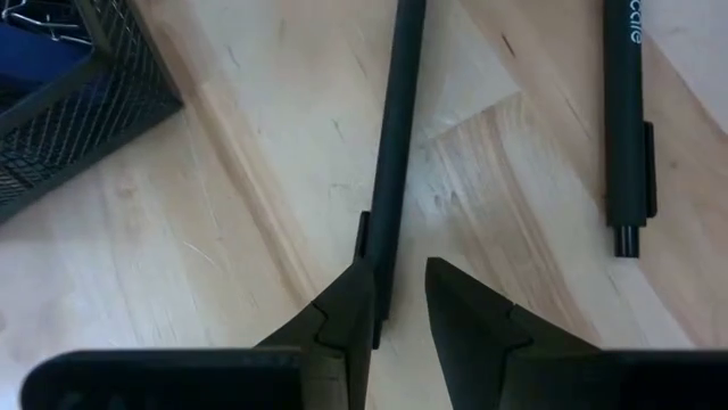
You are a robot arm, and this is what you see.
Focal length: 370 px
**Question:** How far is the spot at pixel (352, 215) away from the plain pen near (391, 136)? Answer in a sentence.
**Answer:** From the spot at pixel (352, 215) to the plain pen near (391, 136) it is 30 mm.

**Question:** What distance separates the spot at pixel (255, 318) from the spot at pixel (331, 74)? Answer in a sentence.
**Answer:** Going straight from the spot at pixel (255, 318) to the spot at pixel (331, 74) covers 90 mm.

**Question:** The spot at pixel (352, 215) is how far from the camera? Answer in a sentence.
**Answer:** The spot at pixel (352, 215) lies at roughly 125 mm from the camera.

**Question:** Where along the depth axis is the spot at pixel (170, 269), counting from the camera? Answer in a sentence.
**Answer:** The scene depth at the spot at pixel (170, 269) is 132 mm.

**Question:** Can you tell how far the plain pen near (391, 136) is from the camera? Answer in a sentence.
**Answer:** The z-distance from the camera to the plain pen near (391, 136) is 118 mm.

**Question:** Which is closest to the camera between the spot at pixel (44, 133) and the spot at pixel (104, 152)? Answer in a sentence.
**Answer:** The spot at pixel (44, 133) and the spot at pixel (104, 152) differ in depth, and the closer of them is the spot at pixel (44, 133).

